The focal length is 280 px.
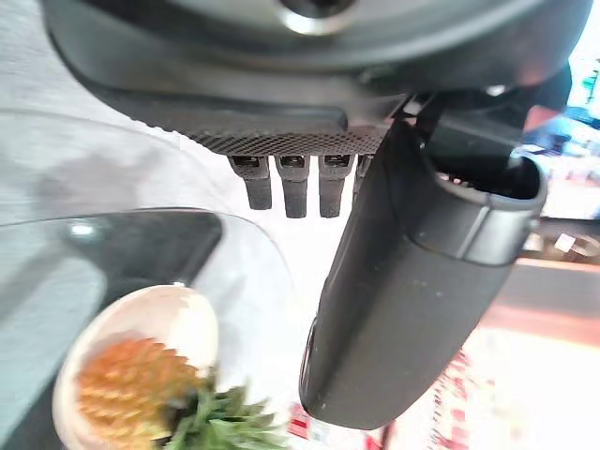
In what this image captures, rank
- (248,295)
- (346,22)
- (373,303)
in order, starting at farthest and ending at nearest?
(248,295)
(373,303)
(346,22)

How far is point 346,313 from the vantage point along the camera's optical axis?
0.229 feet

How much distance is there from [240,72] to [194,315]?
1.222 feet

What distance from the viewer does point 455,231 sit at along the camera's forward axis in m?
0.048

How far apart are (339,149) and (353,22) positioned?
0.050 m

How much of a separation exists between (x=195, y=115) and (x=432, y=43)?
4.3 centimetres

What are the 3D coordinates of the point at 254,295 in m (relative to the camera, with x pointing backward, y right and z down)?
(-0.534, -0.113, 0.110)

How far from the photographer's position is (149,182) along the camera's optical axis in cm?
65.2

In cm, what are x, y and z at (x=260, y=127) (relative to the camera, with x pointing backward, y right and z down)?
(-6.3, -1.2, -2.4)

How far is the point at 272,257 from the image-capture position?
580 millimetres

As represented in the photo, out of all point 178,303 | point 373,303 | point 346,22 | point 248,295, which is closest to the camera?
point 346,22

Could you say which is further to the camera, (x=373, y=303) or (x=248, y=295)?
(x=248, y=295)

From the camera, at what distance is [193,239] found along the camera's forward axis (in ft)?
1.332

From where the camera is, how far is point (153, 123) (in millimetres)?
61

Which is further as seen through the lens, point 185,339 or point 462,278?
point 185,339

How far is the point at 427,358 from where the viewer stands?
67 mm

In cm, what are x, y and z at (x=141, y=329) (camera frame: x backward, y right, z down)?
(-30.4, -18.6, 9.9)

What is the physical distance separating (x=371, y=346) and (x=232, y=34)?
0.066 metres

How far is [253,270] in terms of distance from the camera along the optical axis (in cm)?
52.8

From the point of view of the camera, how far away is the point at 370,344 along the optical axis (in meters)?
0.067

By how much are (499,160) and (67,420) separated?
352 millimetres

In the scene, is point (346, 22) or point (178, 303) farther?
point (178, 303)

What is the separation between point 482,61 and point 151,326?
0.368 m
